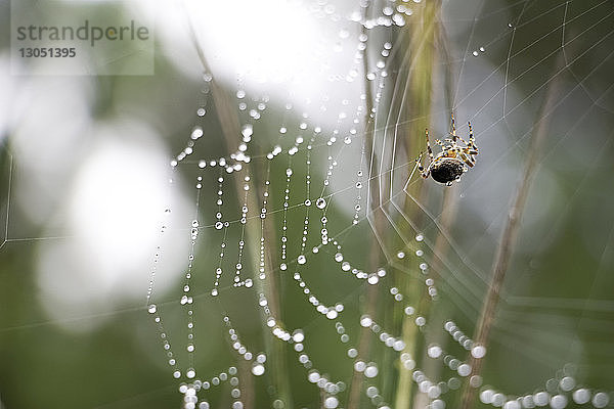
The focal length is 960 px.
How much farther into the scene does the spot at (30, 194) lie than the spider at (449, 157) (centimeters)? Return JSON.
Answer:
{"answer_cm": 5}
The spot at (252, 2) is how far from the camera (centimeters)? Return JSON.
Answer:
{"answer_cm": 21}
Is the separation between the spot at (491, 66) and the camera under 50 centimeters? Return JSON.
Answer:
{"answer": true}
Report the depth value at the spot at (39, 319). (Unit: centimeters) Return JSON.
Answer:
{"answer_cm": 25}
What's the straight distance from the spider at (449, 157) over to the spot at (30, 194) (centimeters)? Return JSON.
Answer:
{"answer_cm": 11}
